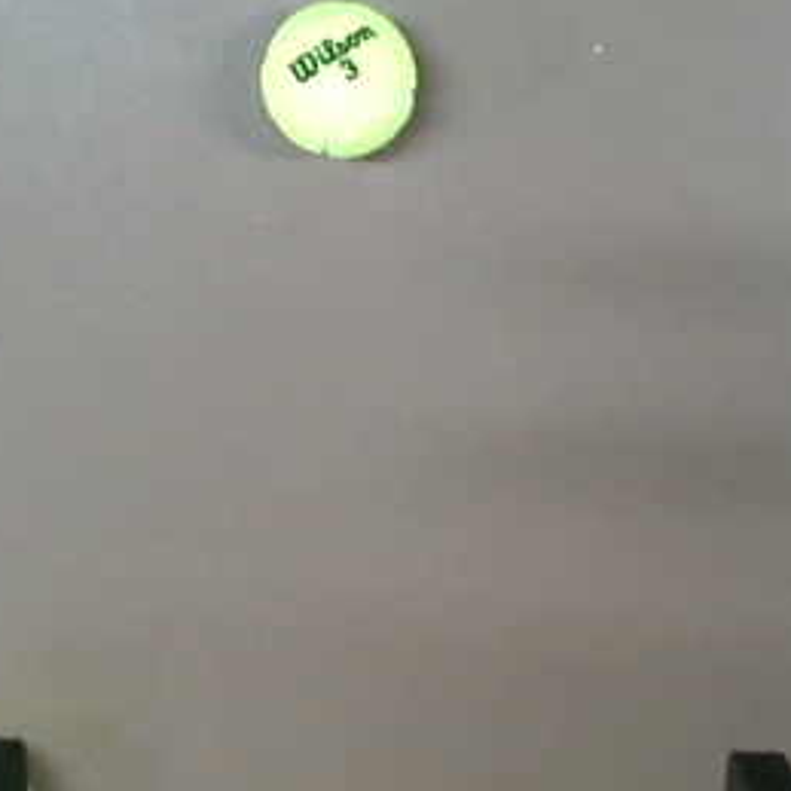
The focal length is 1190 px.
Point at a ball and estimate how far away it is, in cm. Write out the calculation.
Position in the image: (337, 80)
Opposite edges: (340, 1), (340, 160)
Size in the image = 160 − 1 = 159 px
Physical size ≈ 6.8 cm
Depth = focal length × physical size ÷ size in the image = 1190 × 6.8 ÷ 159 = 50.9 cm
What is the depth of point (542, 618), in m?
0.626
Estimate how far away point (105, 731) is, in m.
0.632
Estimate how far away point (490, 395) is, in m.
0.600
